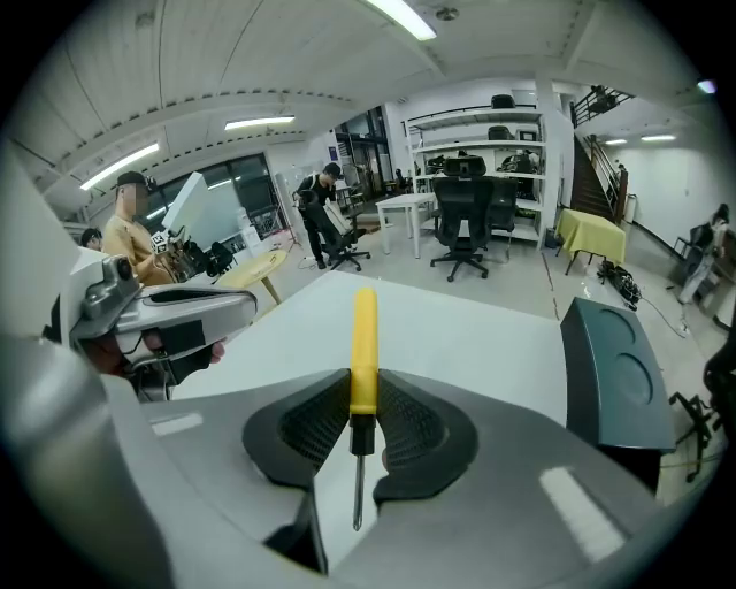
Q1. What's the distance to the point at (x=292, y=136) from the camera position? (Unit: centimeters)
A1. Roughly 349.9 centimeters.

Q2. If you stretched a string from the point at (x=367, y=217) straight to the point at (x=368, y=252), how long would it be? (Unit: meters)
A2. That's roughly 2.073 meters.

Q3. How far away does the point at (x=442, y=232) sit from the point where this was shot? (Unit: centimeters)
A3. About 156.5 centimeters.

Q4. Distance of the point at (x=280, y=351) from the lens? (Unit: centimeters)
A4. The depth is 34.6 centimeters.

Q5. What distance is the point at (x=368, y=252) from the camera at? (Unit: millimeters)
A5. Maybe 2533 millimeters.

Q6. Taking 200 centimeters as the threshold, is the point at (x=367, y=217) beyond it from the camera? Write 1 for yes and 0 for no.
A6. 1

